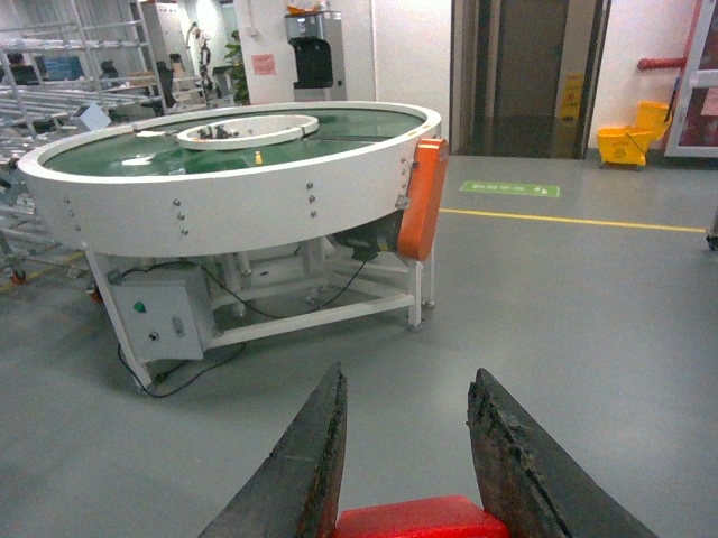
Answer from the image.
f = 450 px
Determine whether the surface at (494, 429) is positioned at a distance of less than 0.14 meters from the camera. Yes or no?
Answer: yes
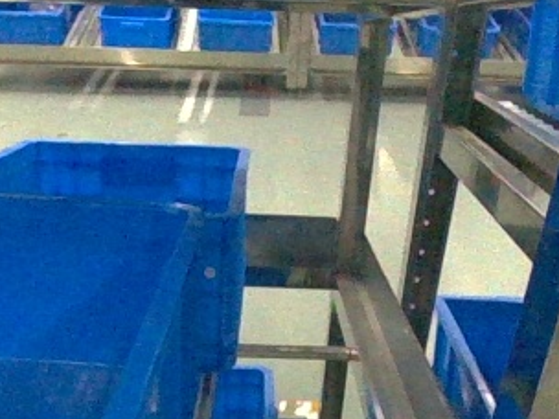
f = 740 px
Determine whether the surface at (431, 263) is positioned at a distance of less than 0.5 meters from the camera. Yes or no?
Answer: no
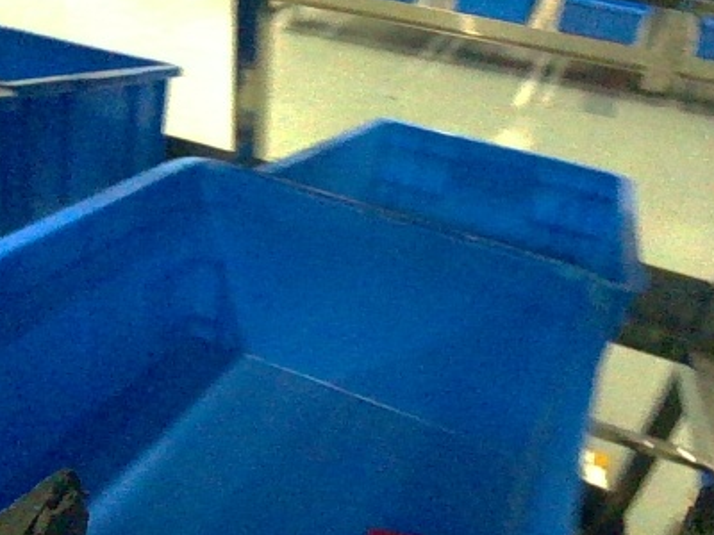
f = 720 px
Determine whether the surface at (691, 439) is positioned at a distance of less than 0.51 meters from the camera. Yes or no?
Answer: no
